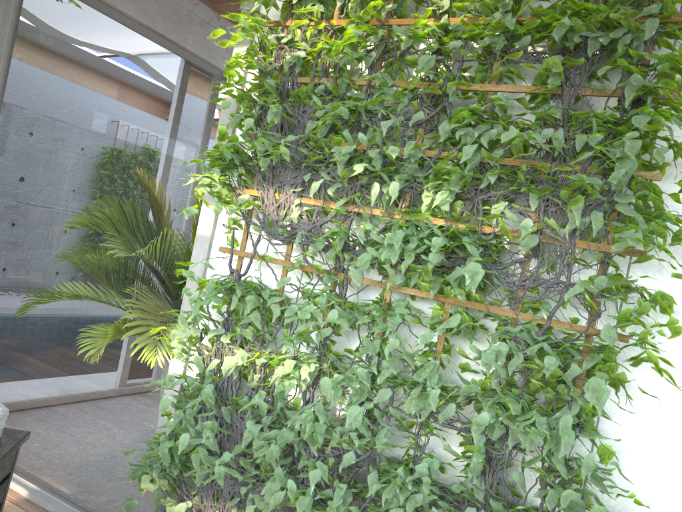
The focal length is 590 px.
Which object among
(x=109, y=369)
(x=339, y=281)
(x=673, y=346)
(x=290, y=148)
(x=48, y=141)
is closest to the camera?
(x=673, y=346)

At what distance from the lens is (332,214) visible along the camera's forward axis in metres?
1.97

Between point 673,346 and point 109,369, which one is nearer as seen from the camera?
point 673,346

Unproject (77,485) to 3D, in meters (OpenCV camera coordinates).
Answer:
(-1.18, 1.03, 2.65)

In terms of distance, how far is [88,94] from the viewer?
113 inches

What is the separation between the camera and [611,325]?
5.01ft

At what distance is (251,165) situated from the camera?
2177mm

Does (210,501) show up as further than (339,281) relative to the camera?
Yes

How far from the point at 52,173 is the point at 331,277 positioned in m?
1.79

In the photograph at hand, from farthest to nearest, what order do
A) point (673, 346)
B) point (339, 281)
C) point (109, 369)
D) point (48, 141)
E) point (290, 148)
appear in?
point (48, 141) > point (109, 369) > point (290, 148) > point (339, 281) > point (673, 346)

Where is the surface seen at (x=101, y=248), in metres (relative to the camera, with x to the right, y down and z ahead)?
(-1.10, -0.04, 2.72)

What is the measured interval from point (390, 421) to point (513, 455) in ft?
1.33

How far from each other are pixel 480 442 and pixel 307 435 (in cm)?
54

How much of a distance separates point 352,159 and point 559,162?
63 centimetres

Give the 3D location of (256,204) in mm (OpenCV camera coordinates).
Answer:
(-304, -186, 2128)

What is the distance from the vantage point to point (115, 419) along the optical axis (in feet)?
8.46

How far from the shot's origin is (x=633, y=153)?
1487 millimetres

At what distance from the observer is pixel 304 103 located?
206 cm

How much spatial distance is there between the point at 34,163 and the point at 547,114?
252 cm

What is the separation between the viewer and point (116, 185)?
8.90 ft

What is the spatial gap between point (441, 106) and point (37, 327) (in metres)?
2.22

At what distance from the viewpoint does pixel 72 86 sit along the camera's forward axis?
2.92 m

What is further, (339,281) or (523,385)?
(339,281)
